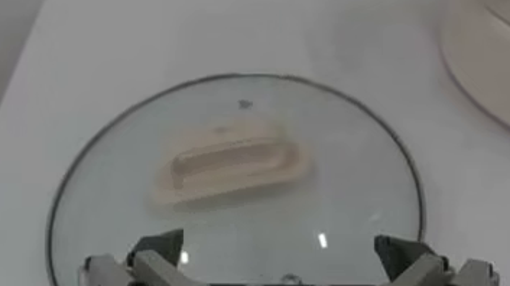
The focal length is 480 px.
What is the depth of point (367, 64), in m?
0.47
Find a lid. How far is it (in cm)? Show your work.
Position in the image: (250, 159)
Endpoints: (52, 208), (413, 166)
Span in pixels = √((413 − 52)² + (208 − 166)²) = 363 px
Real span ≈ 28.1 cm
Depth = focal length × real span ÷ span in pixels = 480 × 28.1 ÷ 363 = 37.2 cm
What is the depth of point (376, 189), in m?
0.36
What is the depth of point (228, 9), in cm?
55.9
